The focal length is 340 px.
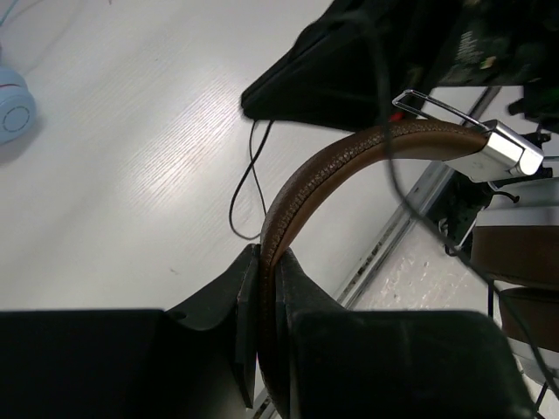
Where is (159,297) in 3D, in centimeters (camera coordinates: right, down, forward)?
(-15.4, 10.4, 42.7)

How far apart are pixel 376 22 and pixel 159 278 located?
14.69 inches

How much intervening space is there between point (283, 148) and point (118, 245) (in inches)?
10.10

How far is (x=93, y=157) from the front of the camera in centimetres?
43.1

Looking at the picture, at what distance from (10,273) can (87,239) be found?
0.288 ft

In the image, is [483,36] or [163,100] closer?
[483,36]

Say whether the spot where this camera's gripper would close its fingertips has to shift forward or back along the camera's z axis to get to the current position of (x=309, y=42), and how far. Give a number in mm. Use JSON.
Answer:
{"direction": "forward", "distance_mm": 46}

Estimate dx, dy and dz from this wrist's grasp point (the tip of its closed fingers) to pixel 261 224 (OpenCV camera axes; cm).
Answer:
(-2.2, -0.2, 32.3)

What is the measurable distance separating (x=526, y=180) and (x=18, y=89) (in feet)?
1.54

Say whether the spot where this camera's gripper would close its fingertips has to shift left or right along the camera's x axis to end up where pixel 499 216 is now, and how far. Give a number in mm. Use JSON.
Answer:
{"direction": "right", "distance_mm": 108}

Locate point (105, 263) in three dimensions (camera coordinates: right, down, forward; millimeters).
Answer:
(-217, 60, 417)

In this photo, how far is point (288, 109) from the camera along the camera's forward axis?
8.28 inches

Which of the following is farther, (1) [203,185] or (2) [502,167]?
(1) [203,185]

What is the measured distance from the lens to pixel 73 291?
1.325 ft

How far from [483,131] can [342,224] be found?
0.37 meters

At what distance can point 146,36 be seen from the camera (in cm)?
47.0

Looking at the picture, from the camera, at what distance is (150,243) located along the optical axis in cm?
43.3

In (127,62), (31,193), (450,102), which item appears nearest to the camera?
(31,193)

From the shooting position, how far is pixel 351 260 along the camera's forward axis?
0.50 metres

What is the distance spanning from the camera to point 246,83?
0.50 meters

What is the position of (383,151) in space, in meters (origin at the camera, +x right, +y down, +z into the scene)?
(0.037, -0.023, 0.124)

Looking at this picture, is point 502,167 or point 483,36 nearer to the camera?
point 502,167

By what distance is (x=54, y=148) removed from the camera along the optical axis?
16.56 inches

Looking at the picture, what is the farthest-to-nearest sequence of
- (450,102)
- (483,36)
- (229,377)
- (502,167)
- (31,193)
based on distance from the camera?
(450,102) > (31,193) > (483,36) > (502,167) > (229,377)

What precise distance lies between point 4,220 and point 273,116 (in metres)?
0.38

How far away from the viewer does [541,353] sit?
0.494 ft

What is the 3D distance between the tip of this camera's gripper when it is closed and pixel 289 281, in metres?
0.05
